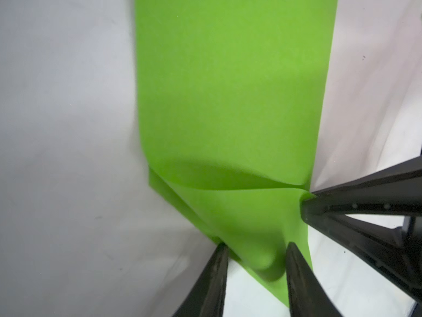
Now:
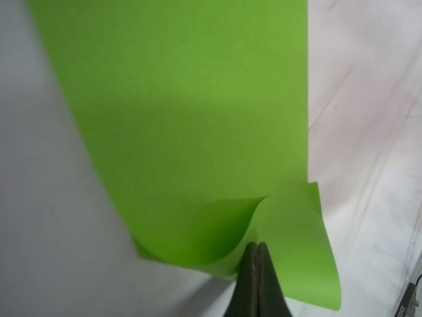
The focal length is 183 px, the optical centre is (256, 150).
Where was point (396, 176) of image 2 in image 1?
[419, 120]
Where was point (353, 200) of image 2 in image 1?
[358, 153]
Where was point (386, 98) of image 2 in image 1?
[393, 29]
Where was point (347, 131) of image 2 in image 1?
[338, 78]
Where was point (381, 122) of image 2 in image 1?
[389, 60]
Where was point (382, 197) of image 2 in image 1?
[400, 146]
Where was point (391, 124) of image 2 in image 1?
[404, 60]
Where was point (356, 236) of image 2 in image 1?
hidden
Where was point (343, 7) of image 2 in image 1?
out of view
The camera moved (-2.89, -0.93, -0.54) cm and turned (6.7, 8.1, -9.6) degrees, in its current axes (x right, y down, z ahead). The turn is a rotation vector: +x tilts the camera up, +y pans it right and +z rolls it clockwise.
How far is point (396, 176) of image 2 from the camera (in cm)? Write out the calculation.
In image 1: (419, 120)
Lens distortion: small
Without the rotation = (419, 120) rotated by (-6.7, -8.1, 9.6) degrees = (378, 166)
Parallax in x = 378 - 396 = -18 px
Pixels from centre = 378 - 256 = 122 px
Depth = (focal length × move right - pixels from centre × move ahead) / parallax = (183 × (-2.89) - 122 × (-0.54)) / (-18) = (-528.87 - (-65.88)) / (-18) = -462.99 / (-18) = 25.7 cm
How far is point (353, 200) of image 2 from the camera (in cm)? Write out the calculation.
In image 1: (358, 153)
Lens distortion: small
Without the rotation = (358, 153) rotated by (-6.7, -8.1, 9.6) degrees = (324, 188)
Parallax in x = 324 - 353 = -29 px
Pixels from centre = 324 - 256 = 68 px
Depth = (focal length × move right - pixels from centre × move ahead) / parallax = (183 × (-2.89) - 68 × (-0.54)) / (-29) = (-528.87 - (-36.72)) / (-29) = -492.15 / (-29) = 17.0 cm
